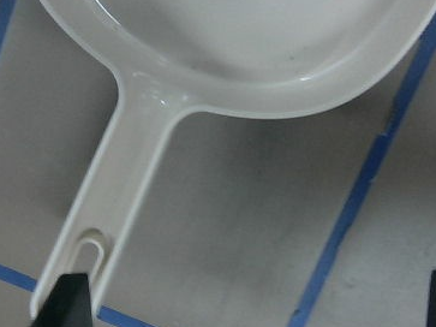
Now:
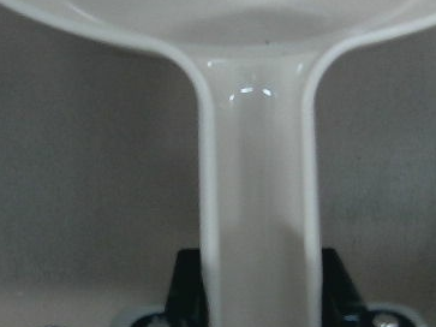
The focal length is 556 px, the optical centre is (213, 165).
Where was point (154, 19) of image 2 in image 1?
[185, 74]
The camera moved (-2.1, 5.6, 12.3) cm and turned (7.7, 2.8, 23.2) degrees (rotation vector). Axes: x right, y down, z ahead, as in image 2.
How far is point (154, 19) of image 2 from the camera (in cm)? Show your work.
In image 1: (185, 74)
Lens distortion: small
Corrected for the turn = (185, 74) rotated by (-7.7, -2.8, -23.2) degrees = (140, 171)
Disparity in y = 171 − 19 = 152 px
Pixels from centre = 171 − 165 = 6 px
Depth = (focal length × move down − pixels from centre × move ahead) / disparity = (556 × 5.6 − 6 × 12.3) / 152 = (3113.6 − 73.8) / 152 = 3039.8 / 152 = 20.0 cm
